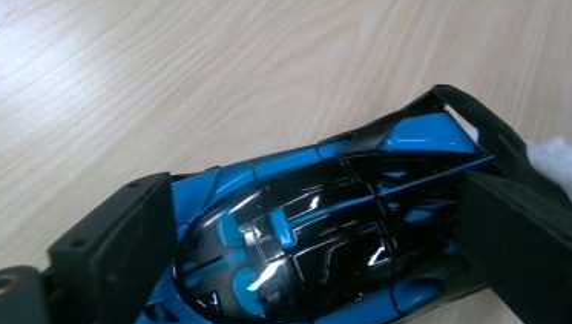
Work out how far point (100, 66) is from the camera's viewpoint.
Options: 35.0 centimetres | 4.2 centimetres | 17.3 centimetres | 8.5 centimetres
17.3 centimetres
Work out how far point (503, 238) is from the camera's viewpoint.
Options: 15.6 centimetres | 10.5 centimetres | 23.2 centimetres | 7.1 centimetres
7.1 centimetres
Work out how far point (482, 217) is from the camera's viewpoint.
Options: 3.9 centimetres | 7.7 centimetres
7.7 centimetres
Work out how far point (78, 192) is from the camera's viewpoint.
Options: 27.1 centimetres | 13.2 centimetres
13.2 centimetres
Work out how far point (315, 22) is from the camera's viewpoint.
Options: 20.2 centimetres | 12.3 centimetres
20.2 centimetres
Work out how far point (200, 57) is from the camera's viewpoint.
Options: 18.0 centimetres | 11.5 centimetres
18.0 centimetres
